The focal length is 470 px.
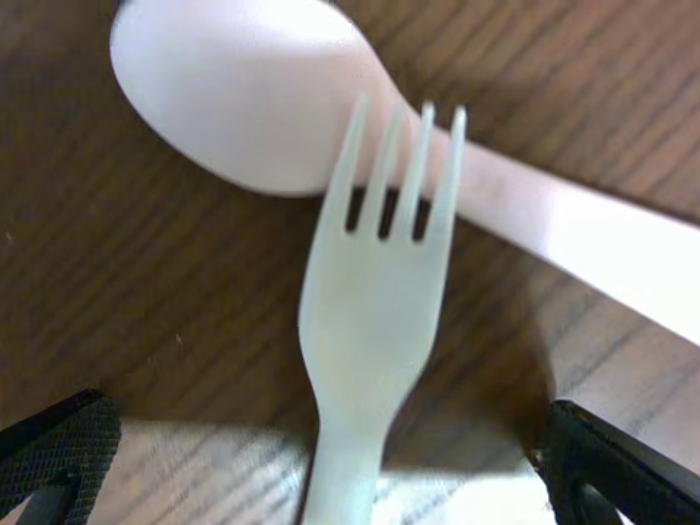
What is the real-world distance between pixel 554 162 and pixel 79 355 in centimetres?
10.2

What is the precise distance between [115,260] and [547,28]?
0.303ft

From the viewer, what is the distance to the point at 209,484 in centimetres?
10.0

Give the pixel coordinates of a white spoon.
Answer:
(232,95)

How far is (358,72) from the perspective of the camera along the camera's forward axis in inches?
3.30

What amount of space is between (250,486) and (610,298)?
0.273 ft

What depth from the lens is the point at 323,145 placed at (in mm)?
87

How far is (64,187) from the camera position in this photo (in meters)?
0.089

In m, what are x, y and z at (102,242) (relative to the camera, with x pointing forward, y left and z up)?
(0.091, 0.049, 0.004)

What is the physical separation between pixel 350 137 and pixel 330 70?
0.48 inches

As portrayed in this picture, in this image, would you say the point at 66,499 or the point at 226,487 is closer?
the point at 66,499

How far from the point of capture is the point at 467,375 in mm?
97

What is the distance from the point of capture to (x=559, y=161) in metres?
0.091

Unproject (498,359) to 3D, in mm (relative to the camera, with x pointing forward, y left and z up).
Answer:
(97, -30, -20)

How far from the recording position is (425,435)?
0.326ft

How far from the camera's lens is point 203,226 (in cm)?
9.1
